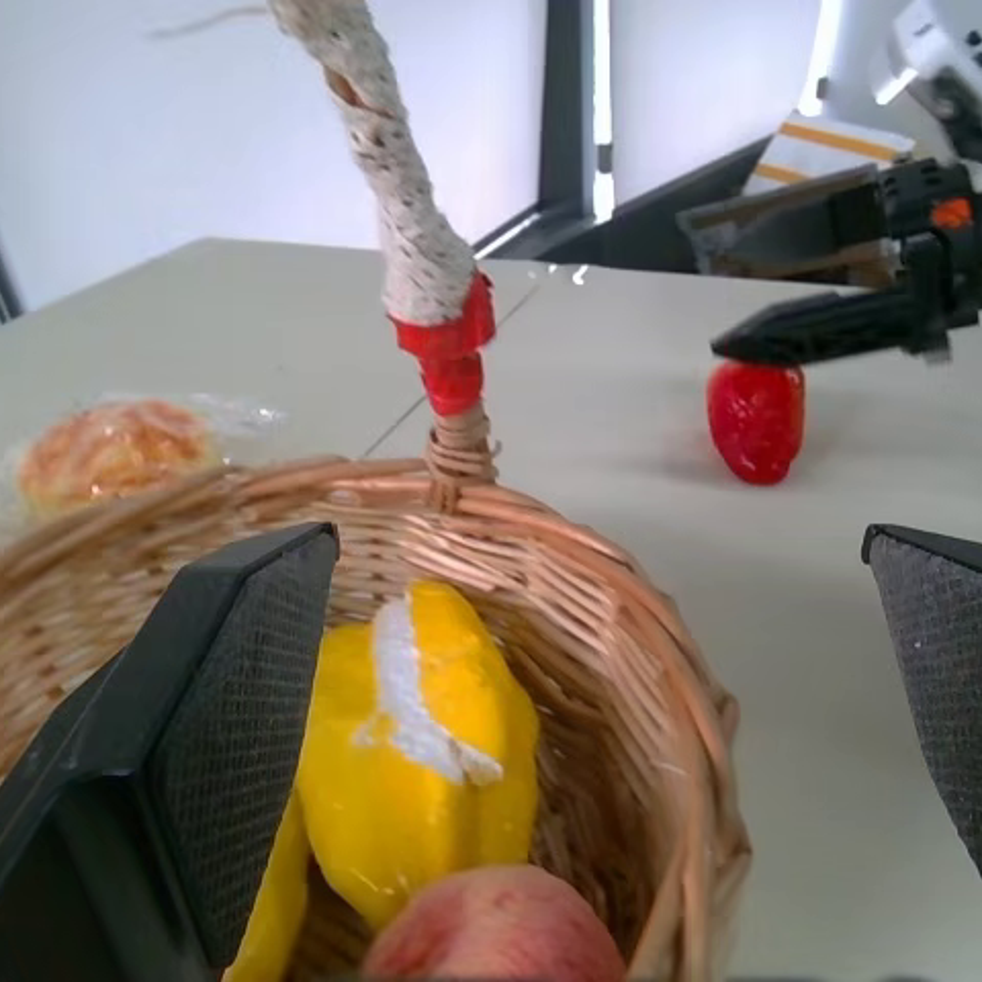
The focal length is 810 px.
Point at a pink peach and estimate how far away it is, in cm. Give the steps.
Pixel: (498, 933)
Endpoints: (391, 923), (602, 923)
Size in pixels = 602 − 391 = 211 px
Physical size ≈ 4.2 cm
Distance from the camera = focal length × physical size / size in pixels = 810 × 4.2 / 211 = 16.1 cm
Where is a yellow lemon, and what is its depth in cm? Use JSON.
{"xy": [424, 760], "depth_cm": 19.6}
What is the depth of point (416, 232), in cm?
16.5
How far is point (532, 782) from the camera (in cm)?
21.0
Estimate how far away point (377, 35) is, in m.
0.145
